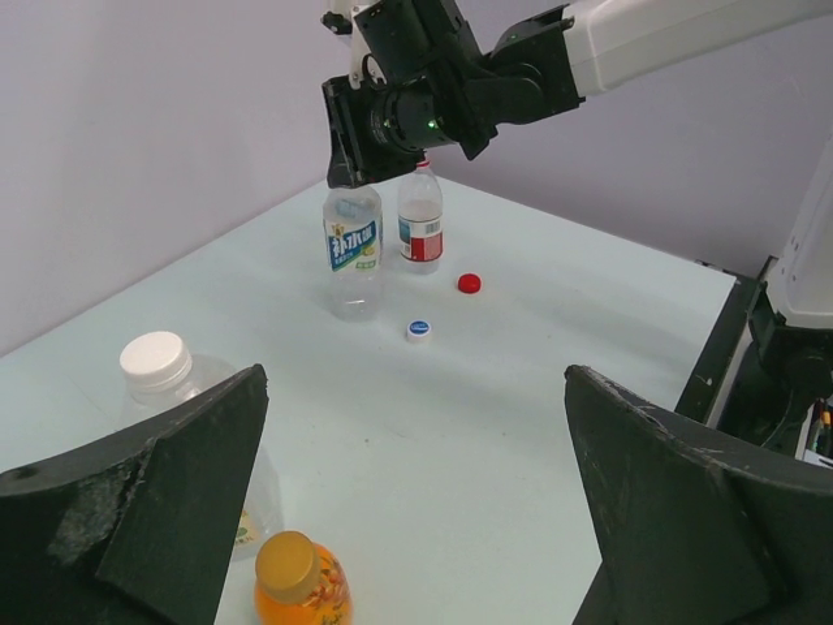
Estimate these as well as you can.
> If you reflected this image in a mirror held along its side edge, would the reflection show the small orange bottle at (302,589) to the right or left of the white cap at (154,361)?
left
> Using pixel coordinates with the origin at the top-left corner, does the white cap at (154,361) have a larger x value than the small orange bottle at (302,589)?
no
